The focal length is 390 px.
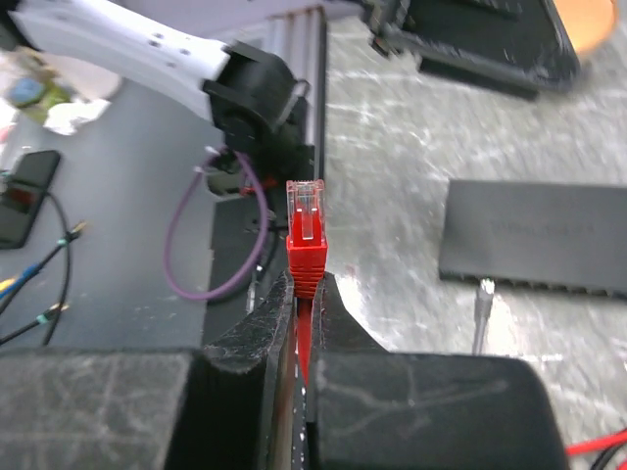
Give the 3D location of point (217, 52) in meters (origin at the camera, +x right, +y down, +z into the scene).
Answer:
(-0.098, -0.172, 0.364)

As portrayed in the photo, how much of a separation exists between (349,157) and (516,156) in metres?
0.185

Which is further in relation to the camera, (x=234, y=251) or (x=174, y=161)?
(x=174, y=161)

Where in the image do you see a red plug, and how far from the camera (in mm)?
(306, 230), 127 mm

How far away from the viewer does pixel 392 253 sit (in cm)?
39.9

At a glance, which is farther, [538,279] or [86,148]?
[86,148]

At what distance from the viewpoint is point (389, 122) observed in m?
0.475

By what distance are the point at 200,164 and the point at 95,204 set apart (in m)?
0.169

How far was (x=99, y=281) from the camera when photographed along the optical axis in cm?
48.5

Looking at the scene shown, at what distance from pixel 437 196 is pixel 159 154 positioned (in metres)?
0.397

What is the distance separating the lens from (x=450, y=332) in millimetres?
350

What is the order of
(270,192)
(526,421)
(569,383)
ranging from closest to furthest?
(526,421)
(569,383)
(270,192)

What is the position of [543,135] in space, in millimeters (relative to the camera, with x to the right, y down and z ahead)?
(238, -104, 410)

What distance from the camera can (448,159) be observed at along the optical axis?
43.0 centimetres

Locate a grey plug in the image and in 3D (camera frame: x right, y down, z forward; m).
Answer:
(481, 299), at (0.147, 0.060, 0.351)

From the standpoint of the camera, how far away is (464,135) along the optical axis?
1.435 ft

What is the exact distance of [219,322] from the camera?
0.413 m

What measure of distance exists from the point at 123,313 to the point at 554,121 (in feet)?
1.747

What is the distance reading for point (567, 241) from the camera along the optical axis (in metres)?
0.331
